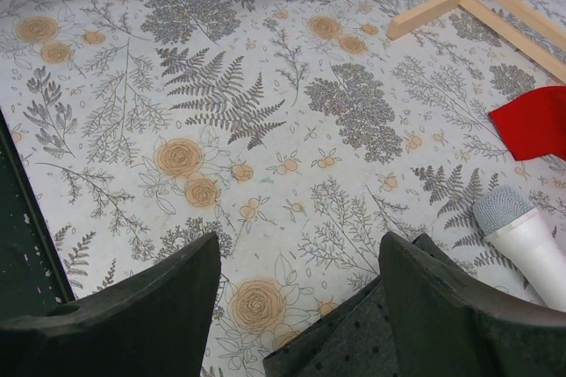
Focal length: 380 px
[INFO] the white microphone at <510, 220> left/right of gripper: right
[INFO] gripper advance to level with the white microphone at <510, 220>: 0.093 metres
